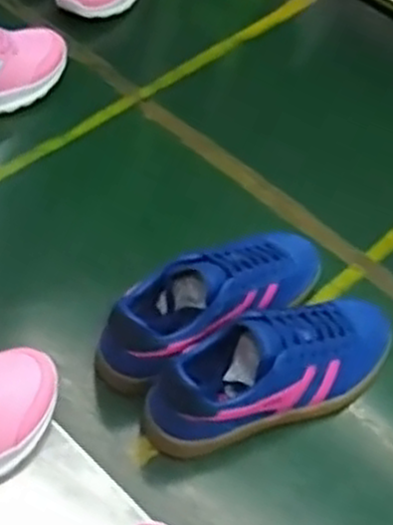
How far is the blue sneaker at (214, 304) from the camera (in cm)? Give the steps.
Opposite edges: (94, 367), (313, 244)
True size across the view ~ 23.8 cm
Size in the image = sqrt((313 - 94)**2 + (367 - 244)**2) = 251 px
Focal length ~ 790 px
Depth = focal length * true size / size in the image = 790 * 23.8 / 251 = 74.9 cm
